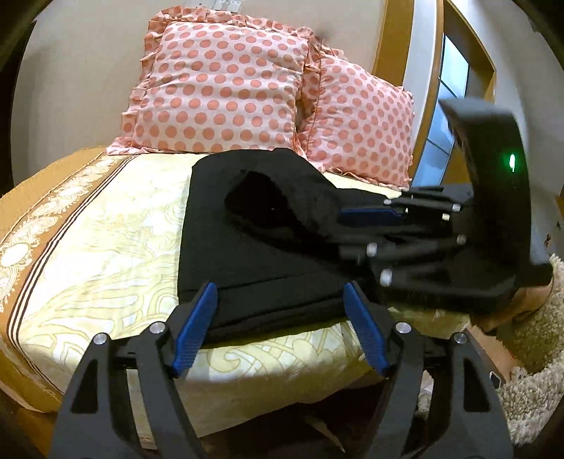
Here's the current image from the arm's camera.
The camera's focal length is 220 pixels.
Along the viewing direction, how far away is pixel <224, 118>, in cm? -> 44.4
What's the z-distance of the bed @ <105, 254> from the camera, in cm? -> 13.0
Could you estimate how far pixel <446, 164> is from the camera, in cm? -> 144.5
Does pixel <160, 79> sit beyond the 71cm mark from the camera? Yes or no? -> No.
What's the front-to-back distance from pixel <197, 363> to pixel <425, 232>, relative to the camera, in cm? -> 4.4
Give the depth of pixel <415, 123> relative to the camera. Answer in cm. -> 78.5
Give me the range from the camera to pixel <269, 56>. Answer in cm. -> 43.2
